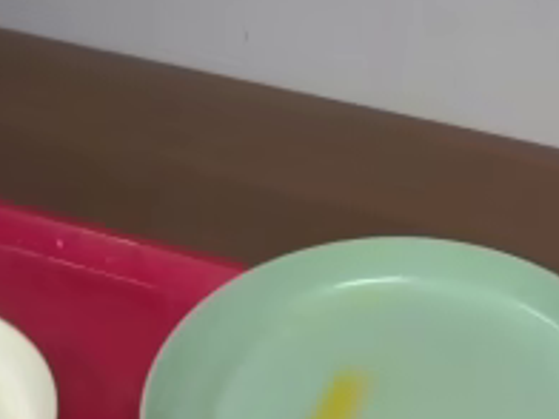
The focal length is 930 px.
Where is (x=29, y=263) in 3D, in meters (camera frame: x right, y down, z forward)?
(-0.112, 0.026, 0.472)

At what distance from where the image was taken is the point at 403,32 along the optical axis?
0.628 meters

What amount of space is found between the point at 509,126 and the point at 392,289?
0.827ft

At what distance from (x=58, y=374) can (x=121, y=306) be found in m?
0.051

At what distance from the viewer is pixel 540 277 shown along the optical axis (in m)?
0.395

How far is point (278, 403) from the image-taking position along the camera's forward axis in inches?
14.30

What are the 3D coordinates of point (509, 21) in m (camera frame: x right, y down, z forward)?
(0.149, -0.123, 0.592)

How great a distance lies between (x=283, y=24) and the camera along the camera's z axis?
2.183ft

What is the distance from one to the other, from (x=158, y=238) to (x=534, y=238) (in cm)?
20.0

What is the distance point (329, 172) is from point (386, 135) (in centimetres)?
7.0

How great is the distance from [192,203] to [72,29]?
27.2 centimetres

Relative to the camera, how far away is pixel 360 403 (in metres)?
0.362

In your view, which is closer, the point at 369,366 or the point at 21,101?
the point at 369,366

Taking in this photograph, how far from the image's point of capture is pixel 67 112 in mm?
638

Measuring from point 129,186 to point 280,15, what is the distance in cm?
18.9

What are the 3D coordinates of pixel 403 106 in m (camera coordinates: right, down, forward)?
(0.088, -0.072, 0.651)

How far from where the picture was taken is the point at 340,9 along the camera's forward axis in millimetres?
642

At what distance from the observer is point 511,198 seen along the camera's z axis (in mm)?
546

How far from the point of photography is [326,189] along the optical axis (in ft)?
1.799
